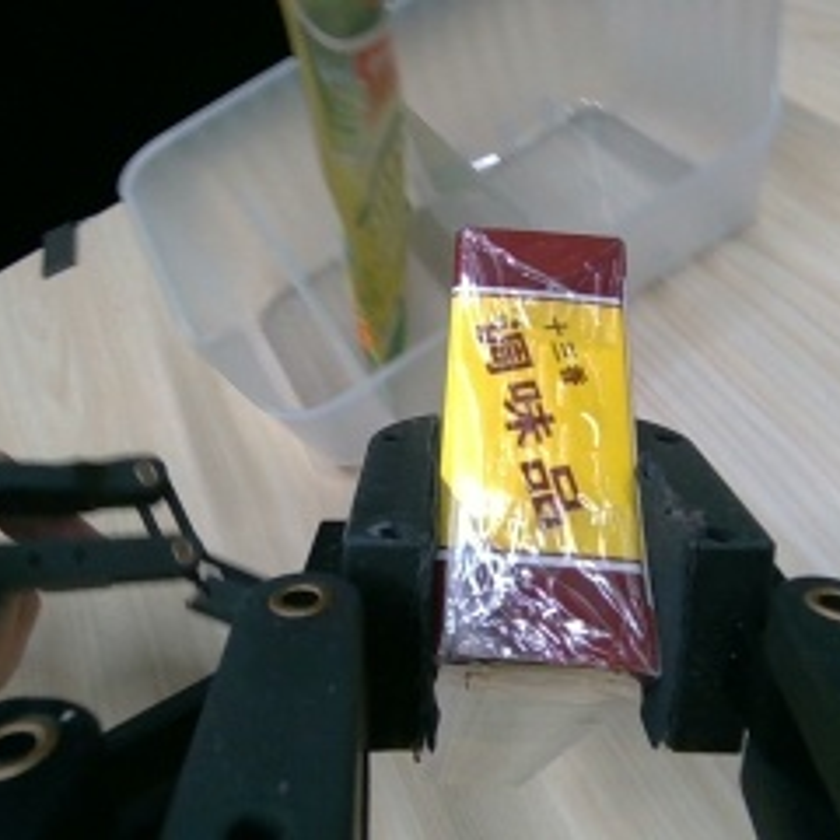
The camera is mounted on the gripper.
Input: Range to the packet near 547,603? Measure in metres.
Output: Estimated at 0.077 m.
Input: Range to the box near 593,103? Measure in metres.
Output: Estimated at 0.391 m.
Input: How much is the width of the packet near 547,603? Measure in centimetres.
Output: 2.2 cm, roughly.
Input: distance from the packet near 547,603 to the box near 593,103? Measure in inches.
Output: About 14.5 in, straight-line.
